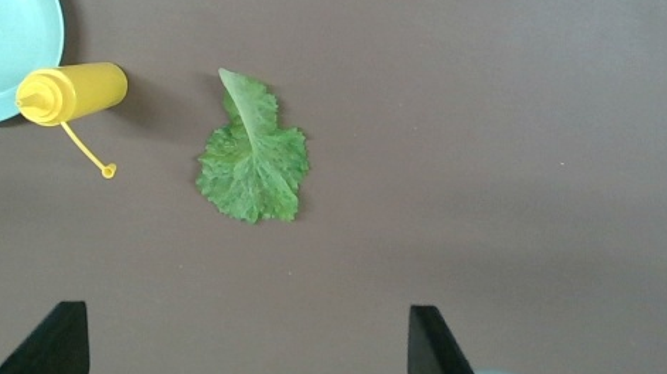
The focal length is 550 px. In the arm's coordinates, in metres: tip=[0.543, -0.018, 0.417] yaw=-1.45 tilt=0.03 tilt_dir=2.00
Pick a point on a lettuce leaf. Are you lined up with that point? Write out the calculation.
Lettuce leaf: at (252, 153)
Where the gripper would land: (288, 125)
Error right in the picture ≈ -0.037 m
Error up in the picture ≈ -0.027 m
Picture right, in the arm's axes = (cos(yaw), sin(yaw)) = (cos(-1.45), sin(-1.45)) = (0.121, -0.993)
Picture up, in the arm's axes = (-sin(yaw), cos(yaw)) = (0.993, 0.121)
Move = error right × picture right + error up × picture up = -0.037 × (0.121, -0.993) + (-0.027) × (0.993, 0.121) = (-0.031, 0.033) m
Goal = tip + move = (0.543, -0.018) + (-0.031, 0.033) = (0.512, 0.015) m
Distance to move = √((-0.031)² + 0.033²) = 0.045 m
Lined up (within 0.02 m)? 0.045 ≥ 0.02, so no
